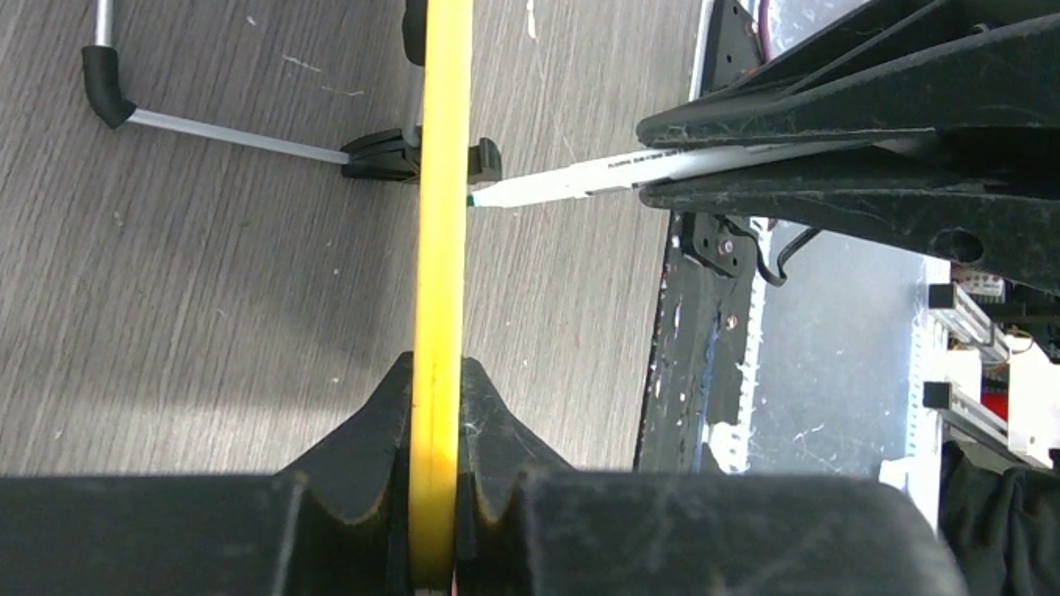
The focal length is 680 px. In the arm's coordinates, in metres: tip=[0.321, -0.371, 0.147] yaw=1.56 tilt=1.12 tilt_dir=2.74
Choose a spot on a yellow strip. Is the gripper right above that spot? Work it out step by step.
Yellow strip: pixel (438, 318)
Spot straight below the gripper: (225, 364)
Error right in the image ≈ -0.036 m, ignoring height (the point only appears right of the landing spot because of the viewpoint)
Error up in the image ≈ 0.007 m
Image right, in the arm's axes = (cos(yaw), sin(yaw)) = (cos(1.56), sin(1.56)) = (0.011, 1.000)
Image up, in the arm's axes = (-sin(yaw), cos(yaw)) = (-1.000, 0.011)
Move = error right × image right + error up × image up = -0.036 × (0.011, 1.000) + 0.007 × (-1.000, 0.011) = (-0.007, -0.036) m
Target = tip + move = (0.321, -0.371) + (-0.007, -0.036) = (0.314, -0.407) m
Length of the move = √((-0.007)² + (-0.036)²) = 0.037 m
Lined up (within 0.02 m)? 0.037 ≥ 0.02, so no
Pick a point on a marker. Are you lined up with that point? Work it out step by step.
Marker: pixel (608, 174)
Spot straight below the gripper: (225, 364)
Error right in the image ≈ 0.057 m
Error up in the image ≈ 0.053 m
Image right, in the arm's axes = (cos(yaw), sin(yaw)) = (cos(1.56), sin(1.56)) = (0.011, 1.000)
Image up, in the arm's axes = (-sin(yaw), cos(yaw)) = (-1.000, 0.011)
Move = error right × image right + error up × image up = 0.057 × (0.011, 1.000) + 0.053 × (-1.000, 0.011) = (-0.052, 0.058) m
Target = tip + move = (0.321, -0.371) + (-0.052, 0.058) = (0.269, -0.313) m
Length of the move = √((-0.052)² + 0.058²) = 0.078 m
Lined up (within 0.02 m)? 0.078 ≥ 0.02, so no
